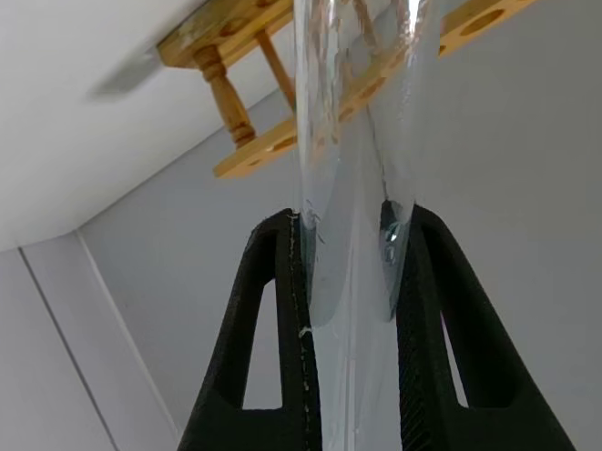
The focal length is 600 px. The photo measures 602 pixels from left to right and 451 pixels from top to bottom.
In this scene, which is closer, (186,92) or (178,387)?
(186,92)

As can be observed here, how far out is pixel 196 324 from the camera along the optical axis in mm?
668

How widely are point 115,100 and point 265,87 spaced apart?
6.78 inches

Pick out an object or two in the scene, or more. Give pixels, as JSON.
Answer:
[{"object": "clear glass test tube", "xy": [358, 54]}]

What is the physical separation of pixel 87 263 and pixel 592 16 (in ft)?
1.943

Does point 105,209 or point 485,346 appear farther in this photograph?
point 105,209

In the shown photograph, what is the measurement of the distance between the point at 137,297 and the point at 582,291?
48.2 centimetres

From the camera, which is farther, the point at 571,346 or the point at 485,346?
the point at 571,346

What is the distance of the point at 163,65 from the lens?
1.258 feet

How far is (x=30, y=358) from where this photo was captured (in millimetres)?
621

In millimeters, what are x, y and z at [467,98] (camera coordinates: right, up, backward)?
(134, 102, -485)

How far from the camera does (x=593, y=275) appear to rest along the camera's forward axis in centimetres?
46.5

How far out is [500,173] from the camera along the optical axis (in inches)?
19.04

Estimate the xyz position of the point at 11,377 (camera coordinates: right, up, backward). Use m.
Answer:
(-0.297, -0.156, -0.597)

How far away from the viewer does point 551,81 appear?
1.490 ft

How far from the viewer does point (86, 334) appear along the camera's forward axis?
27.02 inches

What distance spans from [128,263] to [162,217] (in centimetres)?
8.2

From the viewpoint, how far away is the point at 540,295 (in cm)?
48.6
